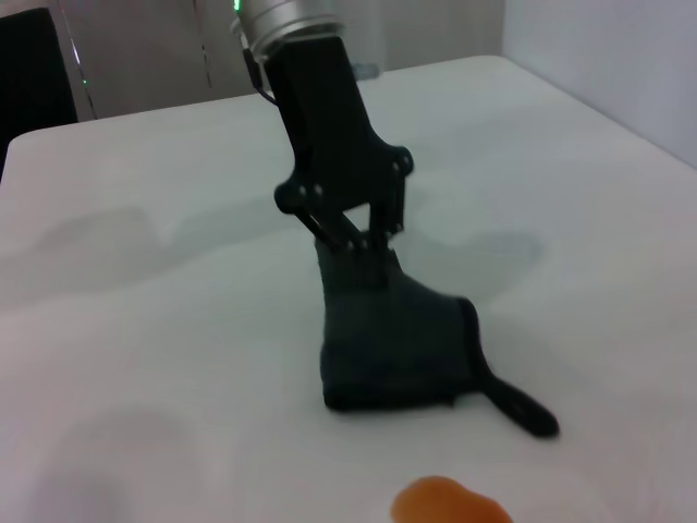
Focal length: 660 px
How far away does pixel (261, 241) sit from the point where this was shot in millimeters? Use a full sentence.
From the lens, pixel (261, 241) is about 518 mm away.

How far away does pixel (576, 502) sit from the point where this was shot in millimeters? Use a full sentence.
From the lens, pixel (576, 502) is about 328 mm away.

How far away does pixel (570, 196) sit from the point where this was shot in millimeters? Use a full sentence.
From the lens, pixel (570, 196) is about 557 mm away.

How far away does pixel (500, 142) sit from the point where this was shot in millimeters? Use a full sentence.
From the lens, pixel (500, 142) is about 644 mm away.

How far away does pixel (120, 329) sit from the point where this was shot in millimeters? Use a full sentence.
From the lens, pixel (120, 329) is about 441 mm away.

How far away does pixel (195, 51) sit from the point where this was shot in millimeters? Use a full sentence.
From the lens, pixel (195, 51) is about 1807 mm away.

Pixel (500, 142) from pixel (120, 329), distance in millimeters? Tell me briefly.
Straight-line distance, pixel (500, 142) to pixel (120, 329): 395 mm.

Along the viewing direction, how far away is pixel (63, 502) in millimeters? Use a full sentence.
The photo places pixel (63, 502) at a depth of 337 mm.

